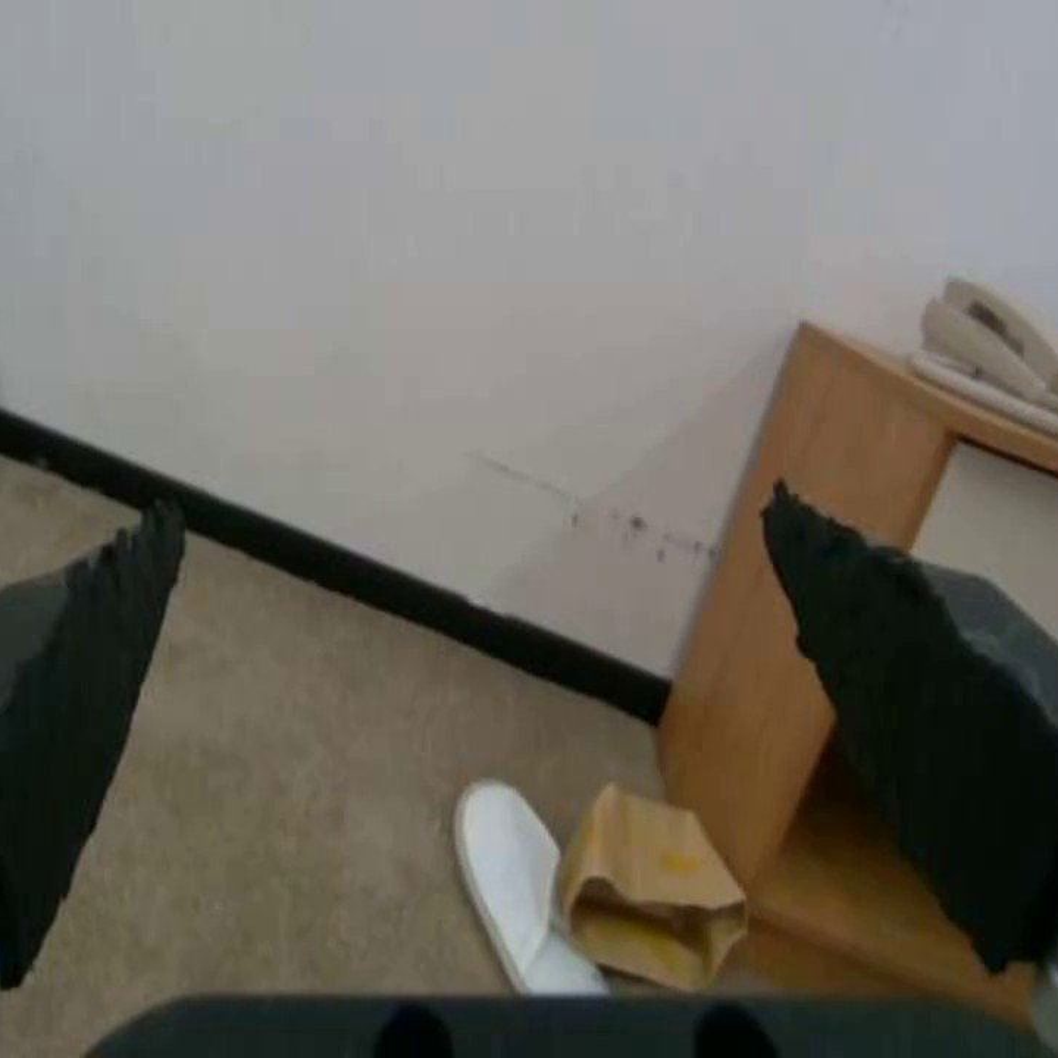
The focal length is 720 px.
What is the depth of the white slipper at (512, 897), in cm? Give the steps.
Real size ≈ 7.4 cm
Opposite edges: (478, 910), (553, 883)
Size in the image = √((553 - 478)² + (910 - 883)²) = 80 px
Distance = focal length × real size / size in the image = 720 × 7.4 / 80 = 66.6 cm
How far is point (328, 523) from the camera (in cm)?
97.2
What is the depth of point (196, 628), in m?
0.84
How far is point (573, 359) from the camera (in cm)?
86.1
